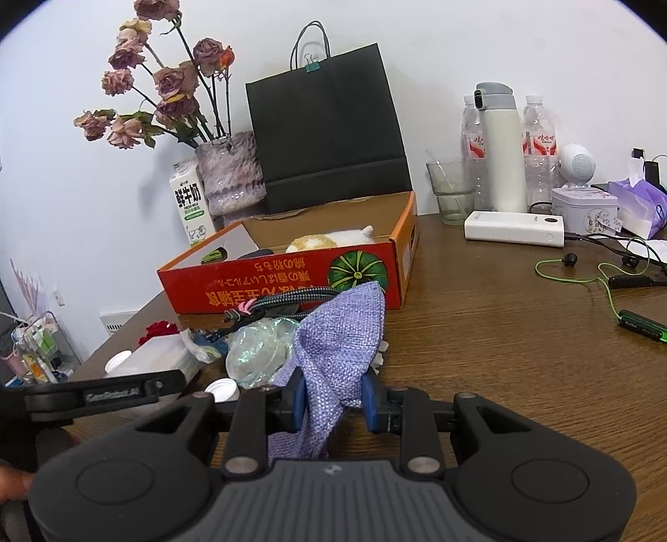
Which is further into the scene, the spot at pixel (246, 444) or the spot at pixel (368, 398)?
Answer: the spot at pixel (368, 398)
I'm trying to figure out if the spot at pixel (486, 141) or the spot at pixel (484, 395) is closer to the camera. Which?
Answer: the spot at pixel (484, 395)
How far does the spot at pixel (486, 141) sit from the spot at pixel (420, 91) (centimeters)?
Answer: roughly 19.1 centimetres
How far off is the spot at pixel (412, 201) from whoever took this picture (centimeters)?
Answer: roughly 38.3 centimetres
Could you estimate how far the spot at pixel (505, 242) is from the camera (centimeters)?
Answer: roughly 38.1 centimetres
how far away is the spot at pixel (420, 91) from the camera in this shot
Measure in centimeters.
Answer: roughly 47.8 centimetres
